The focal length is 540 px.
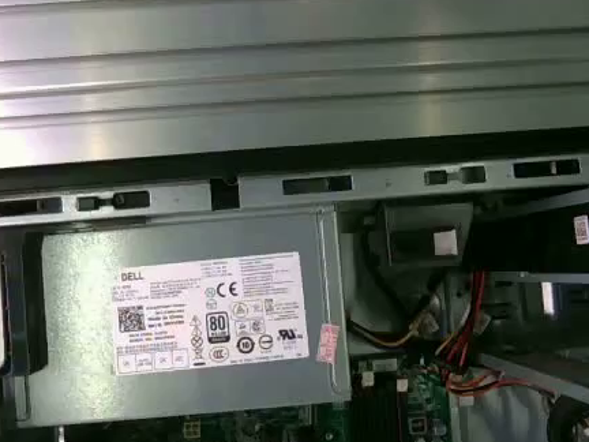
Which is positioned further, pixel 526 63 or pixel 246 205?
pixel 526 63

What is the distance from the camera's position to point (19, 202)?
198mm

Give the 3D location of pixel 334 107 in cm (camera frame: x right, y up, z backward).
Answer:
(2.8, 8.0, -39.0)

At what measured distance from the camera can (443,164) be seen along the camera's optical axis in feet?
0.714

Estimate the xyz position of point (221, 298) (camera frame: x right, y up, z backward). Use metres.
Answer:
(-0.029, -0.031, -0.213)

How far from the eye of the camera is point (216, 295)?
8.36 inches

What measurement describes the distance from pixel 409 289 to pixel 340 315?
0.169m

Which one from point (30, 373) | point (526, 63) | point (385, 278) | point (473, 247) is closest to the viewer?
point (30, 373)

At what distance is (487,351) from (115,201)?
0.250 m

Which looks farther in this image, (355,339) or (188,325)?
(355,339)

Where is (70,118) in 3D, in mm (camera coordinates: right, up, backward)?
(-157, 72, -367)

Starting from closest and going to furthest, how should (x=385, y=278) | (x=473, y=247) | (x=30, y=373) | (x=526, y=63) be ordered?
1. (x=30, y=373)
2. (x=473, y=247)
3. (x=385, y=278)
4. (x=526, y=63)

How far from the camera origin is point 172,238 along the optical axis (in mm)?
212

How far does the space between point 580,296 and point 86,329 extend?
12.94 inches

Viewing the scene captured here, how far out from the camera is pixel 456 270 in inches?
14.64

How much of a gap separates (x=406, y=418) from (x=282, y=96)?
0.768ft

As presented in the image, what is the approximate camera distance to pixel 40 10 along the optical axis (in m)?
0.372

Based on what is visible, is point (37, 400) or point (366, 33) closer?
point (37, 400)

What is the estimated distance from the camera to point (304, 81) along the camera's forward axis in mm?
389

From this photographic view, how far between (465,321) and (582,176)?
12.8 cm

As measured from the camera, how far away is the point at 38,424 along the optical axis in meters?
0.200

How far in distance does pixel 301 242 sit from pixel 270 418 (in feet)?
0.571

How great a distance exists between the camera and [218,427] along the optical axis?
34.2 cm
